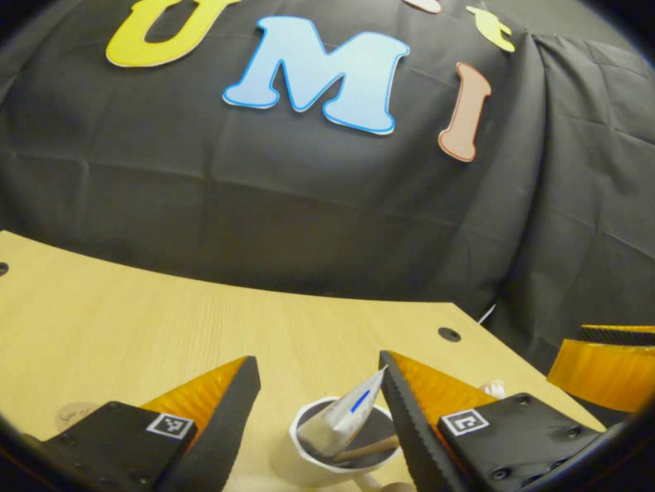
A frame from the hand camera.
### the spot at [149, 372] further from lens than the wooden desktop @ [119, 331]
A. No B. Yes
A

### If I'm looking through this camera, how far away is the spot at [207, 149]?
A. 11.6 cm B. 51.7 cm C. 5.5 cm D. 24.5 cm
B

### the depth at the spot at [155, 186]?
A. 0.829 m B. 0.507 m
B

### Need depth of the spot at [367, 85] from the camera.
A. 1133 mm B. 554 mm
B

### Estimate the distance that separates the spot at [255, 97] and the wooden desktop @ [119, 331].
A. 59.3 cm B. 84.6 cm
A

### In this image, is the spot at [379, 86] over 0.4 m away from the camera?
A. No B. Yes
B

